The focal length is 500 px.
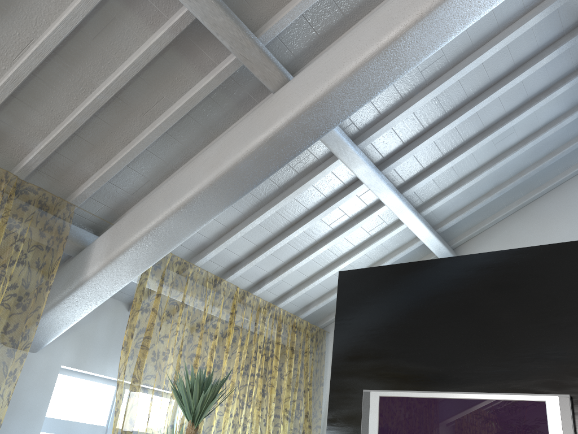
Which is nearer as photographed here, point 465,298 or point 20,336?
point 465,298

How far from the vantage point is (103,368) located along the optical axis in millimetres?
4538

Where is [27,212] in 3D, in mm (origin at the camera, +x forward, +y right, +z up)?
(8548, -4458, 72)

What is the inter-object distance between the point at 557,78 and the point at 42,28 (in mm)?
3845

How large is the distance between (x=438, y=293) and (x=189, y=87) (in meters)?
2.28

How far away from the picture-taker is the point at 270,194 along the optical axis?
4.26 metres

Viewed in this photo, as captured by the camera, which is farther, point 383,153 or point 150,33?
point 383,153

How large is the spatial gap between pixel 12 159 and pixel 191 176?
4.01ft

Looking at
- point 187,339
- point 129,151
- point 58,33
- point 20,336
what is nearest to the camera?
point 58,33

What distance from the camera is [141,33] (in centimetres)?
298

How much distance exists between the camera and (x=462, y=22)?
2816 mm

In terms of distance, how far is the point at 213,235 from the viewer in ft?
14.6

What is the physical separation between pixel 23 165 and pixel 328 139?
82.4 inches

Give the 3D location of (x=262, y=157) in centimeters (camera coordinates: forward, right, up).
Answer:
(316, -17, 37)

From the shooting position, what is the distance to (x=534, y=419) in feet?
9.65

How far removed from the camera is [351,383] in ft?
12.4

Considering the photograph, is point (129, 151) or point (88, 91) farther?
point (129, 151)

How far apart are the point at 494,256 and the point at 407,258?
204 centimetres

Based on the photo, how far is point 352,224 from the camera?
4.79 meters

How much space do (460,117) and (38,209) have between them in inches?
294

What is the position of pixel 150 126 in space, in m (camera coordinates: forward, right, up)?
(3.44, -0.95, 0.62)

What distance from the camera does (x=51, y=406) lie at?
168 inches

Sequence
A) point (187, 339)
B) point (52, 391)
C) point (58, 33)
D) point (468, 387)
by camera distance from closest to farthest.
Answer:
point (58, 33) → point (468, 387) → point (52, 391) → point (187, 339)
